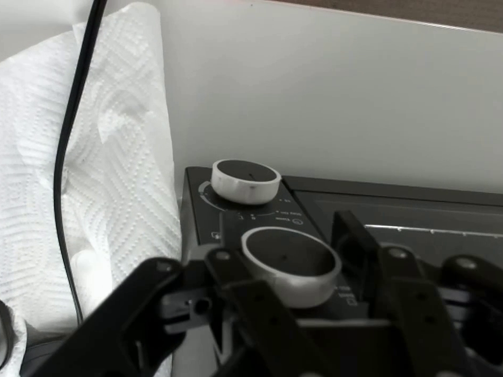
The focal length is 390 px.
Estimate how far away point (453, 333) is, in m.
0.083
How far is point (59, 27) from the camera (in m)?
0.257
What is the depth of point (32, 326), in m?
0.317
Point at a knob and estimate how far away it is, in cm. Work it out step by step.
Pixel: (245, 180)
Opposite edges: (211, 175), (277, 189)
Apparent span = sqrt((277 - 211)^2 + (189 - 175)^2) = 67 px
Real span: about 4.0 cm
Distance = focal length * real span / apparent span = 390 * 4.0 / 67 = 23.3 cm
